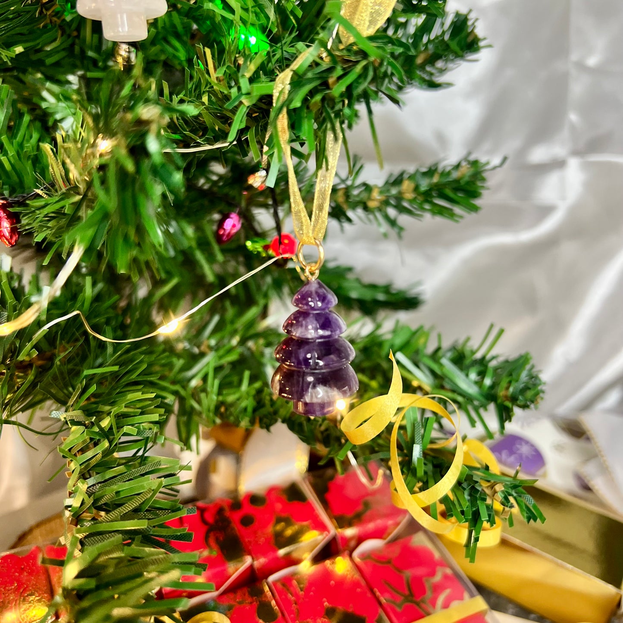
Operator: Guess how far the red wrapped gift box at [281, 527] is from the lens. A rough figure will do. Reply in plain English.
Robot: The red wrapped gift box at [281, 527] sits about 25cm away.
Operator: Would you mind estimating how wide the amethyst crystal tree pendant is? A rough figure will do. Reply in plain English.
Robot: 2cm, roughly.
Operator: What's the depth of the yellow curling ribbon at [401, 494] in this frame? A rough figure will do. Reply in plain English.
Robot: That's 20cm.
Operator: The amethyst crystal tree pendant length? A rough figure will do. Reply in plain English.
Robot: I'd guess 3cm.
